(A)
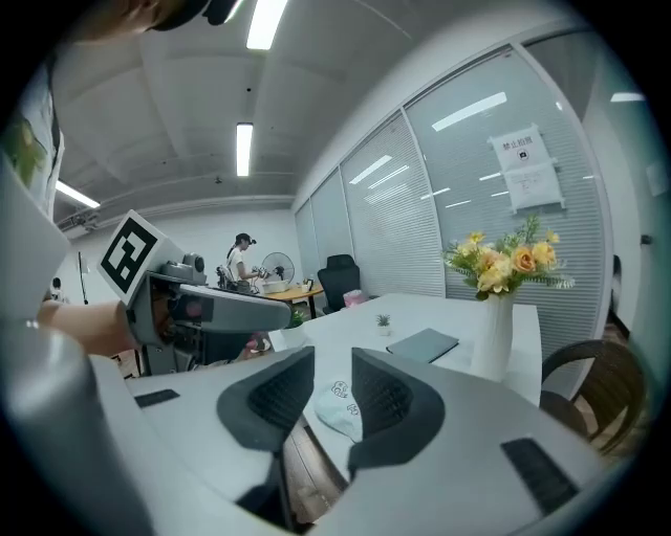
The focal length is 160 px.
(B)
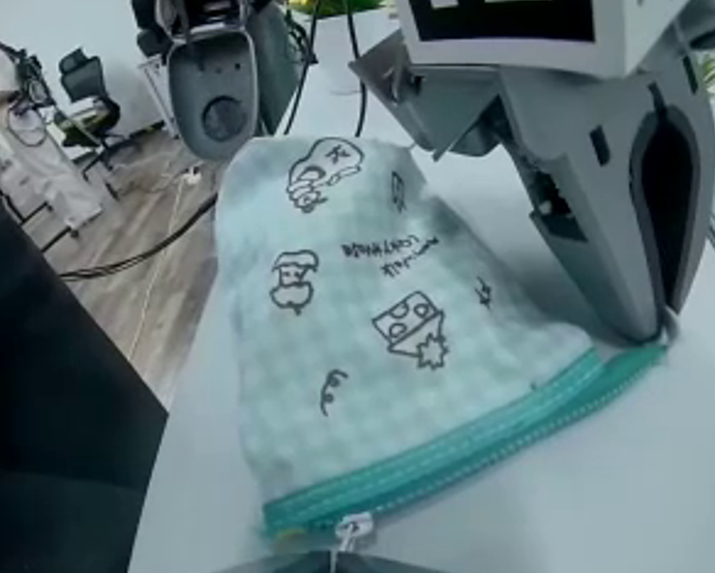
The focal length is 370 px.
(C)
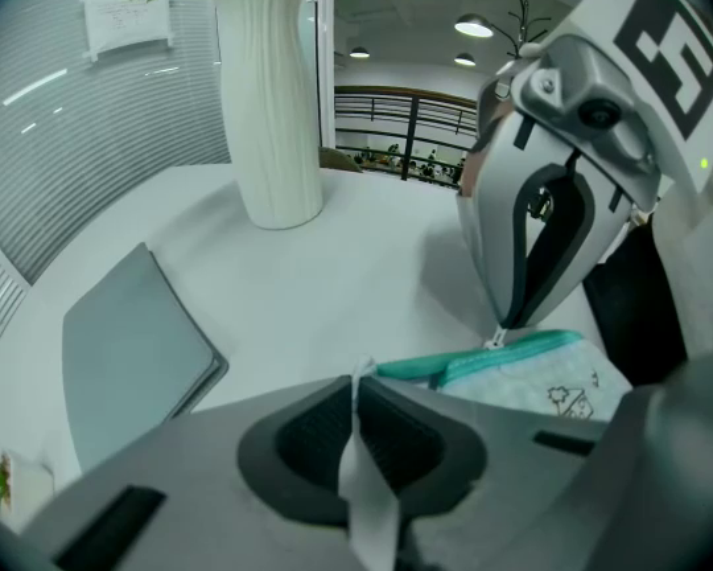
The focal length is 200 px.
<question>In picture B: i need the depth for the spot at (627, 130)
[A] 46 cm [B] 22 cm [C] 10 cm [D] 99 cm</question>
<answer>[C] 10 cm</answer>
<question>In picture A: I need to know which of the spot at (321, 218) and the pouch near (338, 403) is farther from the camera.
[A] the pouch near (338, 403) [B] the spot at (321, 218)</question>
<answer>[B] the spot at (321, 218)</answer>
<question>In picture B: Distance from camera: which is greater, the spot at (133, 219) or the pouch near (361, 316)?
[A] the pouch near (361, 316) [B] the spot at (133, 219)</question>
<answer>[B] the spot at (133, 219)</answer>
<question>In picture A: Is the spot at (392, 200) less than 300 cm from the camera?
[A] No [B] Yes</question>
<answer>[B] Yes</answer>
